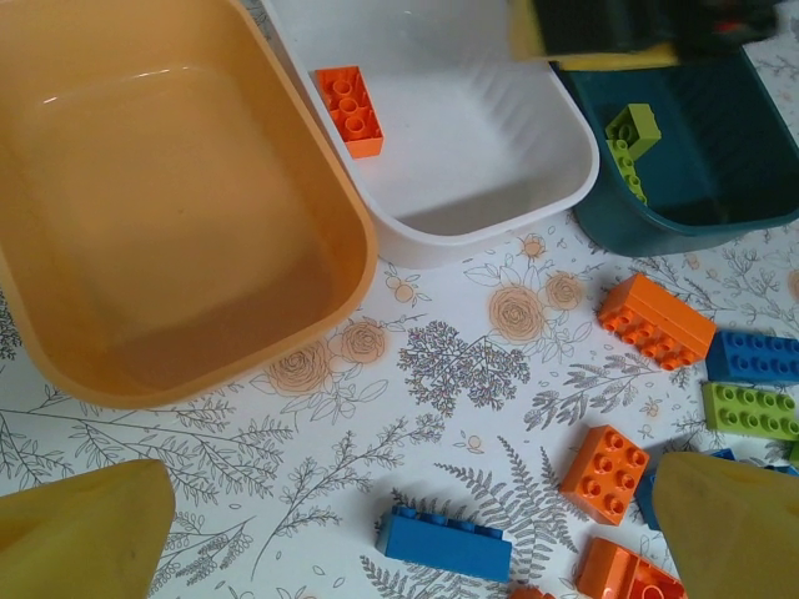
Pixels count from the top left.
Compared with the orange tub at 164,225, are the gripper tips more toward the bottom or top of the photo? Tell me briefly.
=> The gripper tips are closer to the bottom edge than the orange tub at 164,225.
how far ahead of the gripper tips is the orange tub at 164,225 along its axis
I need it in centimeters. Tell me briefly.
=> 21.7 cm ahead.
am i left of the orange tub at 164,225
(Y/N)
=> N
